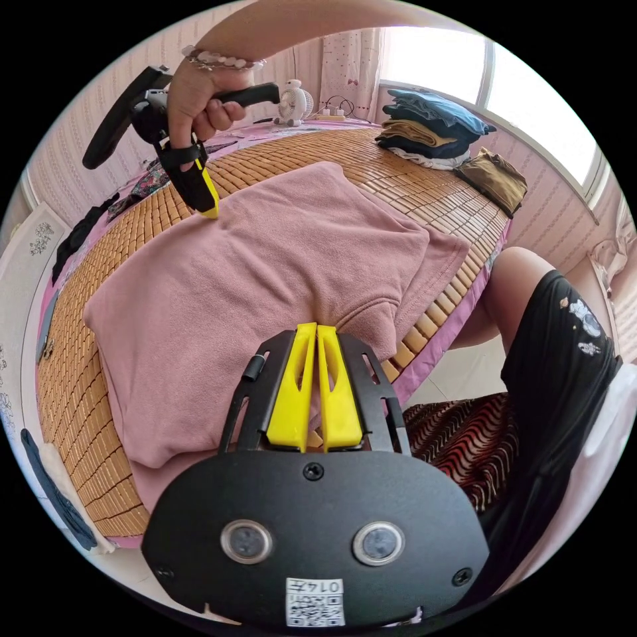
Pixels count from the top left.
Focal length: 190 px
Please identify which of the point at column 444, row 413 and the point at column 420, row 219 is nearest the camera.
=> The point at column 420, row 219
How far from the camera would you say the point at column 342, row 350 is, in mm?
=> 101 mm
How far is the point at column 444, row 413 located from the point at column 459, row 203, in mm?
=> 521 mm
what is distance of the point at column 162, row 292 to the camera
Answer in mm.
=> 166 mm
